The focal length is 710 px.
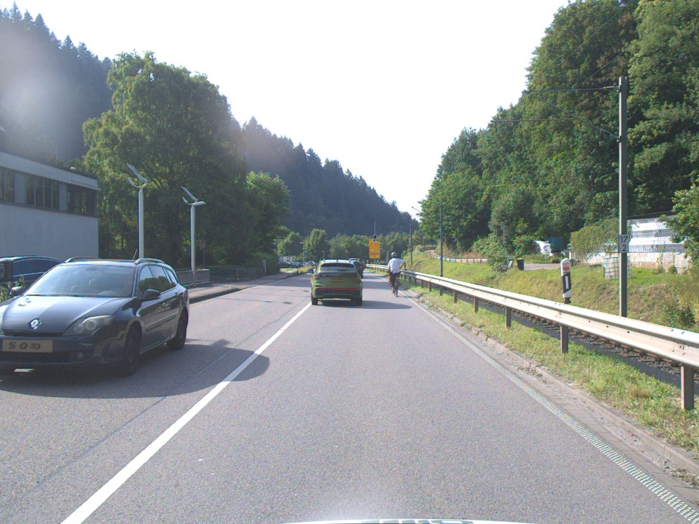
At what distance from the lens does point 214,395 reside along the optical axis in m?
8.01

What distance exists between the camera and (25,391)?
823 cm

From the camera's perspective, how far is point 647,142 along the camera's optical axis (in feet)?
229

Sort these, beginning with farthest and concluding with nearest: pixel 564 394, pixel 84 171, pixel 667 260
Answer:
pixel 84 171
pixel 667 260
pixel 564 394

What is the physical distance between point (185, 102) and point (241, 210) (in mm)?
8228

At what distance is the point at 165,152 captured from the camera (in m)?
48.8

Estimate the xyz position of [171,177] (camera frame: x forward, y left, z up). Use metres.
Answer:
(52.14, 13.05, 5.93)

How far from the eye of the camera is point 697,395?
738 cm

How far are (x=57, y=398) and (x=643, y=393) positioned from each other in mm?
6261

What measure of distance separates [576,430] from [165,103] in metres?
46.6

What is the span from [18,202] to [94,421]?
31.1 meters

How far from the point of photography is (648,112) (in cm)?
6536

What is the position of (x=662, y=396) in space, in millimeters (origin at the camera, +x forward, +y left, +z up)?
(7086, -3200, -1314)

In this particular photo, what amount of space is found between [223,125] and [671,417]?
50.7 m

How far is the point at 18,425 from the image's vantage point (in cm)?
658

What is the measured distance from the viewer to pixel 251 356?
11.1 m

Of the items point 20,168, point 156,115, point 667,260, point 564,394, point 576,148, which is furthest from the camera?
point 576,148

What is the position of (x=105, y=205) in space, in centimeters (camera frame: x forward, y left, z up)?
(4693, 1600, 352)

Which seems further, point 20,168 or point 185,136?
point 185,136

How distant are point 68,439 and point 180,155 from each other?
4568cm

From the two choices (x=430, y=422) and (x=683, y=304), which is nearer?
(x=430, y=422)

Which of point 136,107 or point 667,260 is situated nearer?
point 667,260

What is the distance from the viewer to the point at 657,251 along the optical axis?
1528 inches
